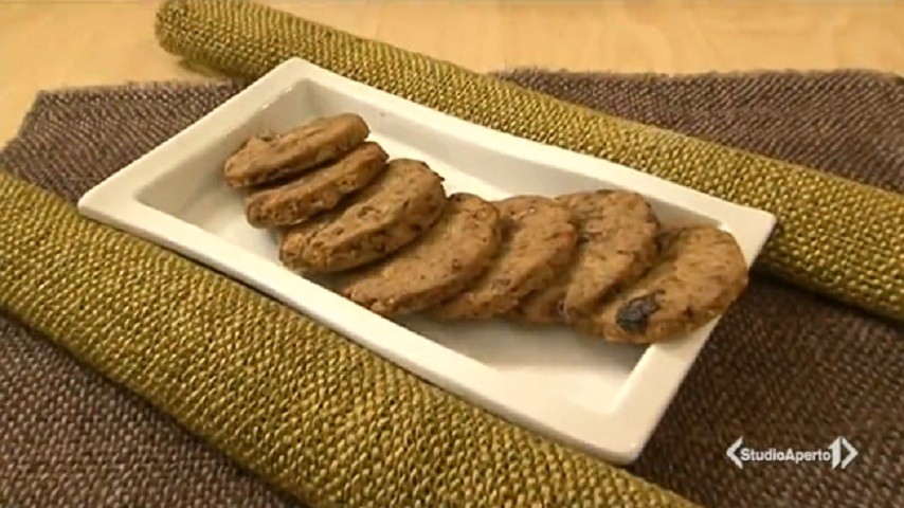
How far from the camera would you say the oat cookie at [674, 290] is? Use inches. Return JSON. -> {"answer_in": 26.8}
